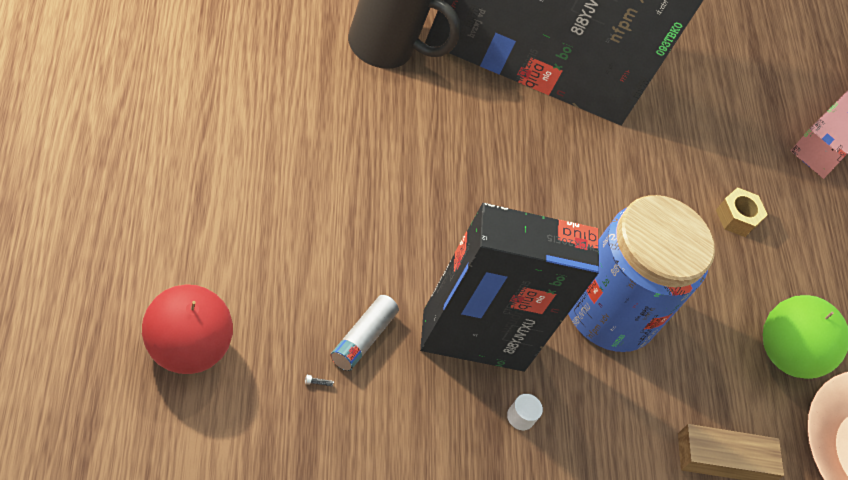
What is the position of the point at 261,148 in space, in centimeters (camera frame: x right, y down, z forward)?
(-14.4, -8.1, 107.6)

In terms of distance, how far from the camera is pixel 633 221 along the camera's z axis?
3.218ft

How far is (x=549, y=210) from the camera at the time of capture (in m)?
1.127

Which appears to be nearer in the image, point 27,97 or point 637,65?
point 27,97

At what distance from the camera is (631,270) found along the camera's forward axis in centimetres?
97.4

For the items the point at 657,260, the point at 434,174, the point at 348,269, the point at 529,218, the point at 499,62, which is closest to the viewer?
the point at 529,218

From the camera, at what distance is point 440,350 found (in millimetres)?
1004

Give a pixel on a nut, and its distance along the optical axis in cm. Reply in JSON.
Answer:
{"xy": [746, 206], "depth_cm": 118.5}

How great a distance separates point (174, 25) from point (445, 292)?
38.2 centimetres

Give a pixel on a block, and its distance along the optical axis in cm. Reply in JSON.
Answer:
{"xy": [729, 453], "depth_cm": 101.3}

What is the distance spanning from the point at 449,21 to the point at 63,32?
0.346 metres

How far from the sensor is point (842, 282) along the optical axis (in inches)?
46.36

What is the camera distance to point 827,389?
1.082 m

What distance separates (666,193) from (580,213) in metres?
0.101

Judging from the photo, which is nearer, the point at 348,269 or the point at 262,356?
the point at 262,356

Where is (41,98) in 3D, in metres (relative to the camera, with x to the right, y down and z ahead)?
(-0.327, -0.121, 1.041)

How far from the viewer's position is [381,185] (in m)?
1.090

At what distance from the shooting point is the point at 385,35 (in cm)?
112.8

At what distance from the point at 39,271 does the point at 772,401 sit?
633mm
